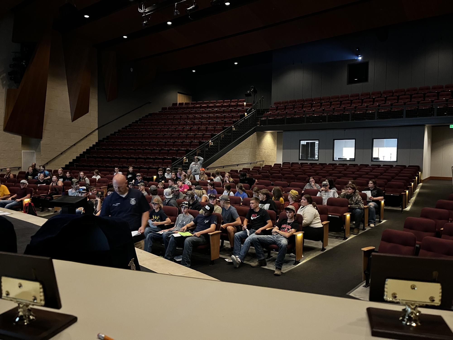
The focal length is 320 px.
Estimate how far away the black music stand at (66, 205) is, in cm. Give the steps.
Edges: (49, 203), (86, 203)
Actual size ≈ 25.0 cm
Size in the image = 86 - 49 = 37 px
Depth = focal length × actual size / size in the image = 320 × 25.0 / 37 = 216.2 cm
